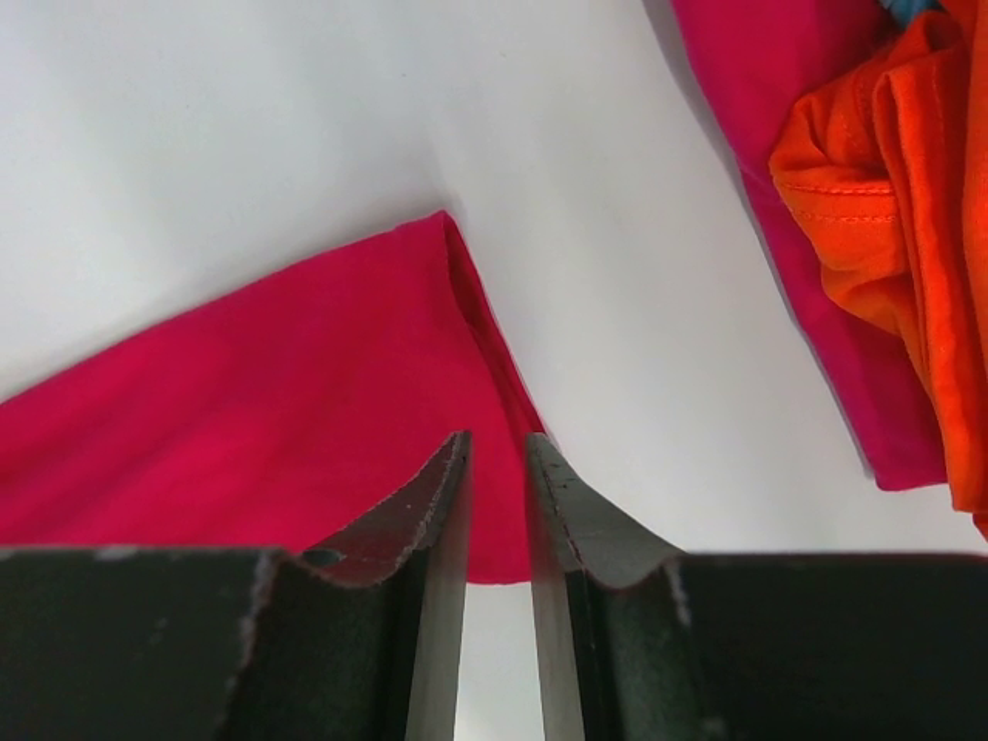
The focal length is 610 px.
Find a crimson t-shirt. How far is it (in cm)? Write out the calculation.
Location: (263, 402)
Edge pixels: (73, 367), (531, 403)
Apparent size = sqrt((531 - 73)^2 + (403 - 367)^2) = 459 px
Real size ≈ 20.8 cm
Depth = focal length * real size / apparent size = 610 * 20.8 / 459 = 27.6 cm
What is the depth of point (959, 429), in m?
0.186
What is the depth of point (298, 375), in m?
0.255
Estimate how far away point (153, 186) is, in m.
0.247
